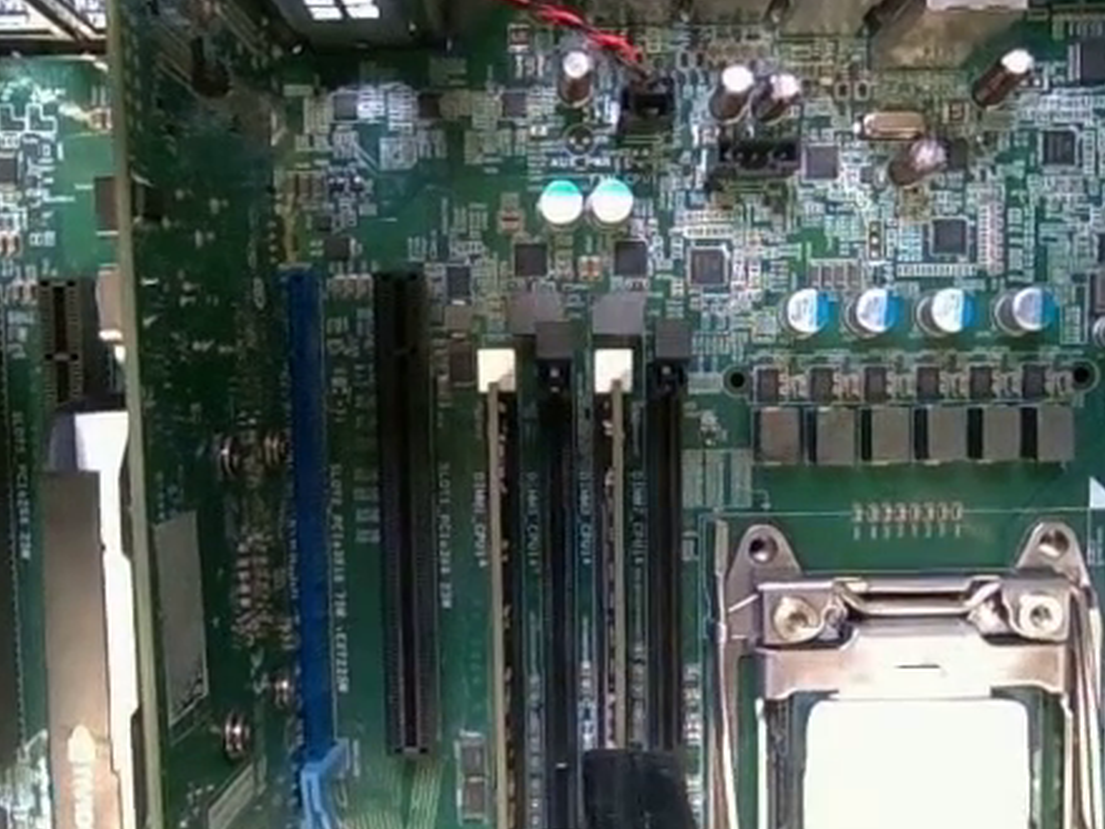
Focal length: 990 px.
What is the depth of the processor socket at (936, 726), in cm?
19.1
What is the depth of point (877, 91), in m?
0.186
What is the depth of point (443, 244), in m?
0.187
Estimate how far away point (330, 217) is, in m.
0.187
